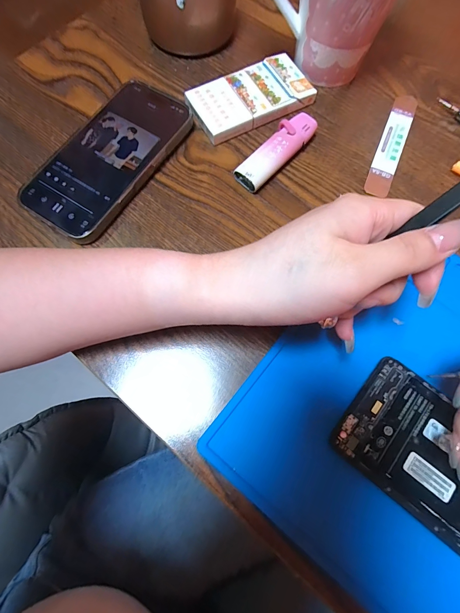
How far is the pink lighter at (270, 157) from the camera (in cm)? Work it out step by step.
Edge pixels: (241, 185), (310, 116)
True size ≈ 8.2 cm
Apparent size = √((310 − 241)² + (185 − 116)²) = 98 px
Focal length ≈ 300 px
Distance = focal length × true size / apparent size = 300 × 8.2 / 98 = 25.1 cm
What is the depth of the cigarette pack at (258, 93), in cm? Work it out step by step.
Edge pixels: (195, 120), (303, 74)
True size ≈ 10.5 cm
Apparent size = √((303 − 195)² + (120 − 74)²) = 117 px
Distance = focal length × true size / apparent size = 300 × 10.5 / 117 = 26.9 cm
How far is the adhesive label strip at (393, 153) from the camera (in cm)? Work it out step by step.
Edge pixels: (408, 96), (373, 196)
True size ≈ 9.3 cm
Apparent size = √((408 − 373)² + (196 − 96)²) = 106 px
Distance = focal length × true size / apparent size = 300 × 9.3 / 106 = 26.3 cm
